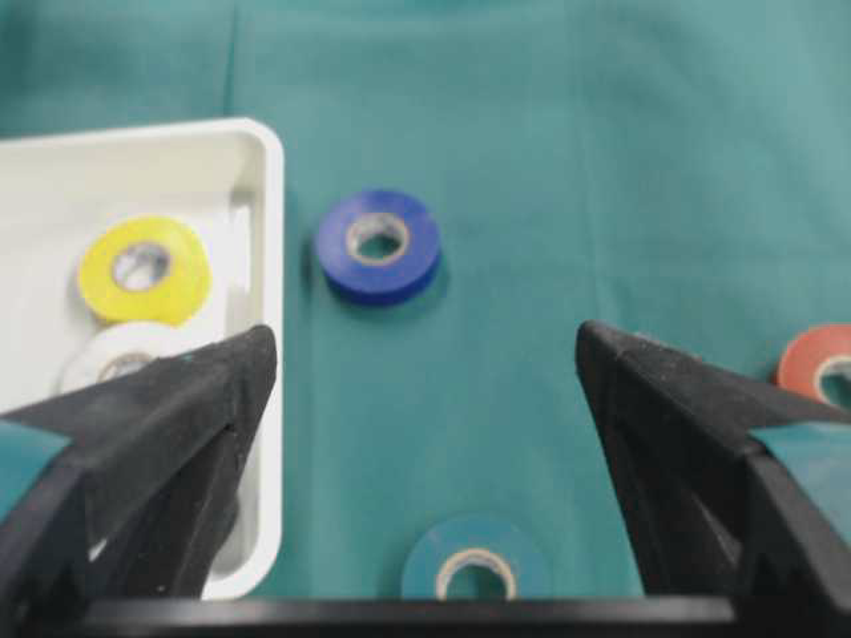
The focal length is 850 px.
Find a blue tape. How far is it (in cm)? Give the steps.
Position in the image: (391, 279)
Endpoints: (325, 270), (435, 223)
Size in the image = sqrt((435 - 325)^2 + (270 - 223)^2) = 120 px
True size ≈ 7.3 cm
Distance from the camera = focal length * true size / size in the image = 850 * 7.3 / 120 = 51.7 cm
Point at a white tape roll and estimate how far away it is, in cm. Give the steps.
Position in the image: (122, 348)
Endpoints: (66, 367), (182, 330)
Size in the image = sqrt((182 - 66)^2 + (367 - 330)^2) = 122 px
True size ≈ 6.7 cm
Distance from the camera = focal length * true size / size in the image = 850 * 6.7 / 122 = 46.7 cm
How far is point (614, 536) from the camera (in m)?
0.435
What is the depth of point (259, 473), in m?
0.421
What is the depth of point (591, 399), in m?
0.156
